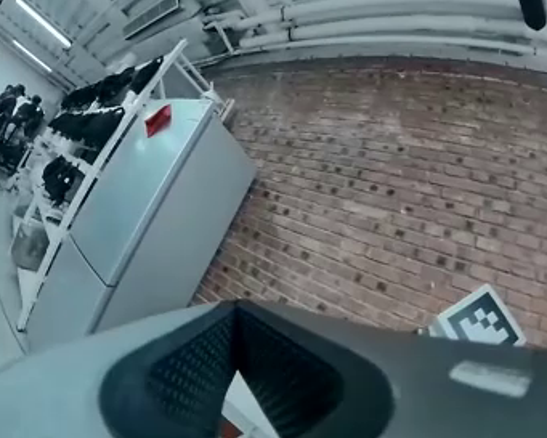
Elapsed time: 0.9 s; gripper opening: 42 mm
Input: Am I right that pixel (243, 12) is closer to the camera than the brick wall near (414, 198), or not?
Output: no
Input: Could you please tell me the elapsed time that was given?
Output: The elapsed time given is 0.9 s.
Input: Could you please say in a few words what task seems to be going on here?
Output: Unclear; no object is being held
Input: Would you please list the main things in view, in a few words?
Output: Brick wall, refrigerator-like cabinet, shelving rack, ceiling pipes, square marker, gripper
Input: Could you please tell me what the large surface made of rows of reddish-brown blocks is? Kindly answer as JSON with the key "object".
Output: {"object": "brick wall"}
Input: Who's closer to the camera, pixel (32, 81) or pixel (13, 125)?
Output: pixel (13, 125)
